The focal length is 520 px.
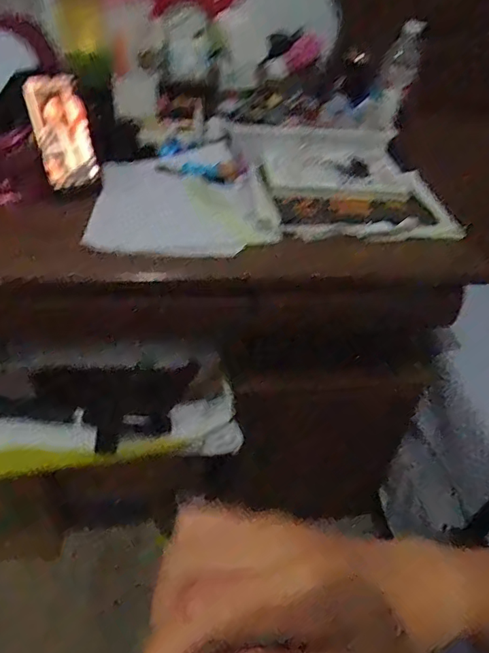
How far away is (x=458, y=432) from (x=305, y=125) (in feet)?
1.821

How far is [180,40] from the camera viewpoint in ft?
2.896

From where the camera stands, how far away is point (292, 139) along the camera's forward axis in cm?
86.1

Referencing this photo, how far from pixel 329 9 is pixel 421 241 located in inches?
20.77

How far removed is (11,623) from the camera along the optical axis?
95.1 cm

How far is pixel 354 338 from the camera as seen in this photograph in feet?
2.943

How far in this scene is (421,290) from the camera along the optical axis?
0.766m

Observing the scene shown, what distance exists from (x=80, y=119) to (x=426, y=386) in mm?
671

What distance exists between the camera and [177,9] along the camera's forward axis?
88.9 cm

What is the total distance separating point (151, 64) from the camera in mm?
885

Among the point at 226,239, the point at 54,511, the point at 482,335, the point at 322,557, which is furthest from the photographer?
the point at 54,511

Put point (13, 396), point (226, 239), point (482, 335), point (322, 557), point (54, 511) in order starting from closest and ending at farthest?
1. point (322, 557)
2. point (226, 239)
3. point (13, 396)
4. point (482, 335)
5. point (54, 511)

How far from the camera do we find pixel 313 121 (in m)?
0.849

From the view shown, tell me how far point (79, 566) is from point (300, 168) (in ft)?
2.774

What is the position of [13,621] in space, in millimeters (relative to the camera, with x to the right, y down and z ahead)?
(-423, 539, 952)

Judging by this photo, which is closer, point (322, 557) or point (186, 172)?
point (322, 557)

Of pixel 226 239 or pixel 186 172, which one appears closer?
pixel 226 239

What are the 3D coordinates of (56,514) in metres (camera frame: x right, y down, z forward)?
(-0.366, 0.365, 1.007)

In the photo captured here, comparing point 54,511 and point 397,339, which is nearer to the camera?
point 397,339

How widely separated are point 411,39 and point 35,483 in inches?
42.34

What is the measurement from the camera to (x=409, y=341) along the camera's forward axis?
0.820 metres

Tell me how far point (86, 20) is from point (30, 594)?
40.65 inches

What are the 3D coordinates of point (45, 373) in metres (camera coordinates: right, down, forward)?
(-0.319, 0.075, 0.828)
